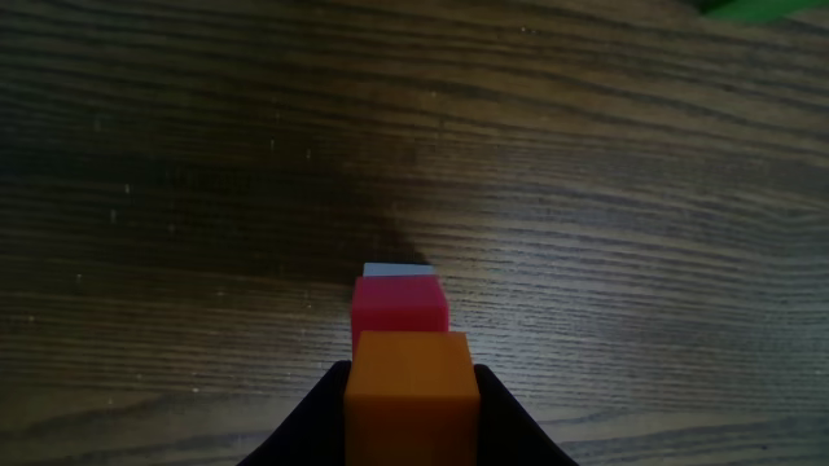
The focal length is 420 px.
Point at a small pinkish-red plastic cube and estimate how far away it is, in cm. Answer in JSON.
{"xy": [398, 304], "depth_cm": 11.6}
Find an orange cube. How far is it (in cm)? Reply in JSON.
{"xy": [412, 396], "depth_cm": 7.9}
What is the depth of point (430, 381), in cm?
8.4
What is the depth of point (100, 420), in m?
0.163
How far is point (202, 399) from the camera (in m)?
0.164
